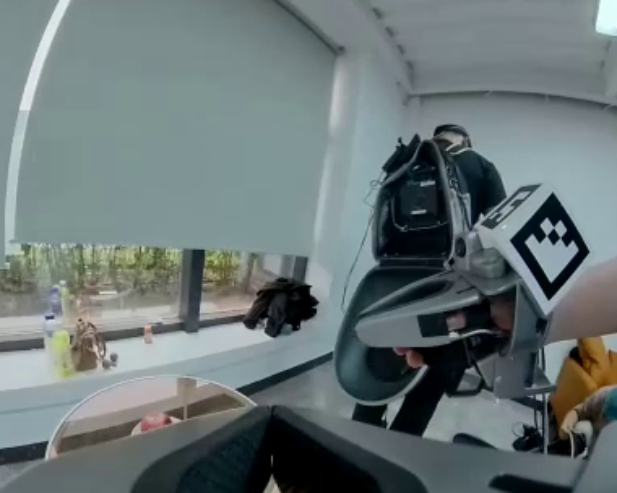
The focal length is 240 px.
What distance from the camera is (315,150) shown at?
2004 millimetres

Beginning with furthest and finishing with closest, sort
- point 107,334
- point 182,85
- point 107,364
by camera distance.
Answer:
1. point 182,85
2. point 107,334
3. point 107,364

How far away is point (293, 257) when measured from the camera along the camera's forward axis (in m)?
2.17

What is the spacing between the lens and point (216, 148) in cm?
132.7

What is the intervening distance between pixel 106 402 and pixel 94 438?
0.15 metres

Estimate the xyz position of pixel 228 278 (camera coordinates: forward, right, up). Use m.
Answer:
(1.704, -0.582, -0.222)

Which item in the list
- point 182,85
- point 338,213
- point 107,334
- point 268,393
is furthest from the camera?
point 338,213

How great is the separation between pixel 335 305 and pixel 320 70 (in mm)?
2021

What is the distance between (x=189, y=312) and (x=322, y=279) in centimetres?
113.2

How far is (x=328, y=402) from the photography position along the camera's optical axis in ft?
5.18

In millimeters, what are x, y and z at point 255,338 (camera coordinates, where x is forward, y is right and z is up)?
(1493, -339, -597)

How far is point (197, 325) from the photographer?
137.2 cm

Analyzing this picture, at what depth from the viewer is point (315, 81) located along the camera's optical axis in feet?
6.26

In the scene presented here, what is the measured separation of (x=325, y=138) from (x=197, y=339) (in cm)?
186.7

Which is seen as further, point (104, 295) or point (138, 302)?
point (138, 302)

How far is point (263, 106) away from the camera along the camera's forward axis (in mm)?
1542

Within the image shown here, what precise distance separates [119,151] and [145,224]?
1.214 feet

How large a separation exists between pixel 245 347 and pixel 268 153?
1.28m

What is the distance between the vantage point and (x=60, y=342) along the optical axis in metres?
0.61

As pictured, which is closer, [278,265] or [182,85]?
[182,85]

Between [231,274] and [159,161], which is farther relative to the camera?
[231,274]

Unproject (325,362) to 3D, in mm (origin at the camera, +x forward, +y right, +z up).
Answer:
(2199, 187, -1111)

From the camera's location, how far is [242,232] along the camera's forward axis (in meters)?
1.54
